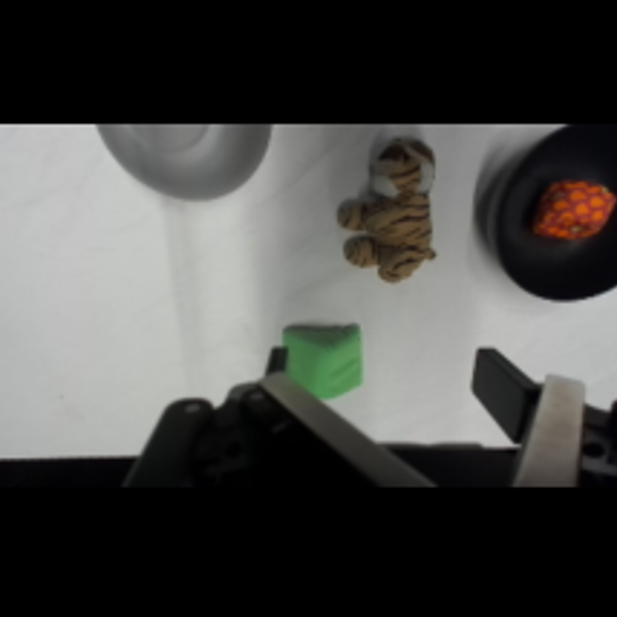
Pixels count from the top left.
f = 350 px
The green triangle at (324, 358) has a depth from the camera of 16 inches.
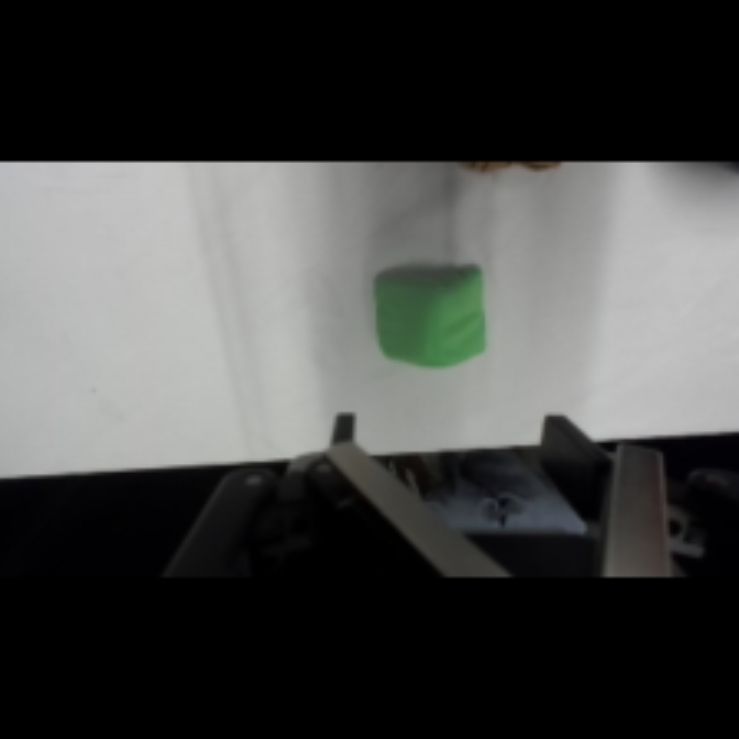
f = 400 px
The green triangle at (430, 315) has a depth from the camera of 13 inches.
